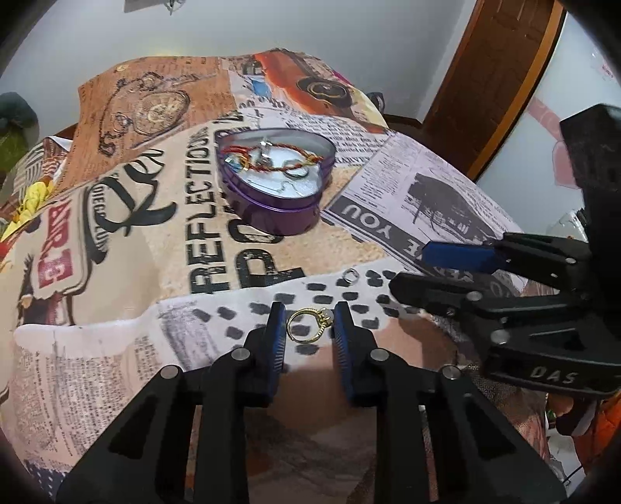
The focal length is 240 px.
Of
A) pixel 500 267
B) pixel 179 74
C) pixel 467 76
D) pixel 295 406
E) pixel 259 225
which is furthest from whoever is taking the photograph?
pixel 467 76

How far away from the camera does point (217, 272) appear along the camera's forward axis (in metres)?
0.13

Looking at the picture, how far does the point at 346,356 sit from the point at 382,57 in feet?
6.16

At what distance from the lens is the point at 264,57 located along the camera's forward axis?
0.55m

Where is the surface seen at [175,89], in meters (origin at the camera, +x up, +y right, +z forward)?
(0.348, -0.295, 0.368)

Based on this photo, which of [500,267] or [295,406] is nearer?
[295,406]

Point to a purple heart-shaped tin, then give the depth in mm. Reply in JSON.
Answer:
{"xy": [280, 209], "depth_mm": 150}

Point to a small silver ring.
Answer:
[351, 275]

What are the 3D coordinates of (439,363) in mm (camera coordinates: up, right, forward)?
(-64, 72, 109)

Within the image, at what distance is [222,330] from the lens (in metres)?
0.11

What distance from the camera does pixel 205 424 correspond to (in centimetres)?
4.6

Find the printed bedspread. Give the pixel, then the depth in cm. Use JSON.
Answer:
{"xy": [116, 271], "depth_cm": 12.3}

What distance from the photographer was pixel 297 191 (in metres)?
0.15

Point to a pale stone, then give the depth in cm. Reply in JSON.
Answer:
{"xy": [310, 325], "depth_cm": 12.5}

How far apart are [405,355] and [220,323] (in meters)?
0.10

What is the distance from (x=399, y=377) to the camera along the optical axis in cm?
6.5

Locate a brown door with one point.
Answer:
(484,78)

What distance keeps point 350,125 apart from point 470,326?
295mm

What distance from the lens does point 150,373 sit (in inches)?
3.42

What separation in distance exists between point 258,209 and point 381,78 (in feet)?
6.11

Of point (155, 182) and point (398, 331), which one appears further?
point (155, 182)

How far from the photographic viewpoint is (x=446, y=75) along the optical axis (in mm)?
1350
